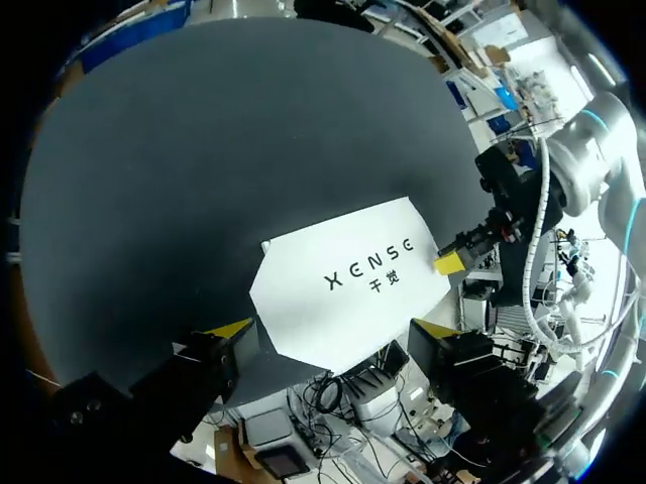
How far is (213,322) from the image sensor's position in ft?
0.67

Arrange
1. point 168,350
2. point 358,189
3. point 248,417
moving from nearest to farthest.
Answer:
point 168,350
point 358,189
point 248,417

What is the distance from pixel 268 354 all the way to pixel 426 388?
6.120 feet

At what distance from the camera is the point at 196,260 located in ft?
0.66

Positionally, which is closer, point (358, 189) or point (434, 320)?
point (358, 189)

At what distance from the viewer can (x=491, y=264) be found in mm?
1602

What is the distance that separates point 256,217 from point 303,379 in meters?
0.22

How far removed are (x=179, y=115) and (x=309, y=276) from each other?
0.928 ft

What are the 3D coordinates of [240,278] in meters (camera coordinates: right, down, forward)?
(-0.103, 0.033, 0.222)

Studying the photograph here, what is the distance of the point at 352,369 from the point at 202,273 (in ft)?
3.43

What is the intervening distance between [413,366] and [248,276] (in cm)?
157.7

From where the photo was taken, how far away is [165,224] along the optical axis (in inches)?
7.29

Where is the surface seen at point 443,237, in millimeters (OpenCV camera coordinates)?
(212, -23, 367)

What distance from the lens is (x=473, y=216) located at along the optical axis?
1.408 ft

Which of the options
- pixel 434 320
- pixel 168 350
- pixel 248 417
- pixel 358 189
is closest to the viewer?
pixel 168 350

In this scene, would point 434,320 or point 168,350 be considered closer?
point 168,350

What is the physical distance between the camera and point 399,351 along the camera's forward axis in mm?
1201

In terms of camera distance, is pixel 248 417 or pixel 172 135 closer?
pixel 172 135

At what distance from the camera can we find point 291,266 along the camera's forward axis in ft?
0.76

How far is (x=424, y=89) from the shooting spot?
1.316 feet

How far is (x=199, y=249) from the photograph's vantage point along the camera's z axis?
20.3 cm

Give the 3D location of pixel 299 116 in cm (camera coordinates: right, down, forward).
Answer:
(-4.7, -19.0, 25.9)

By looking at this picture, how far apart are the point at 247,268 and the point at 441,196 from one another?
1.206 feet
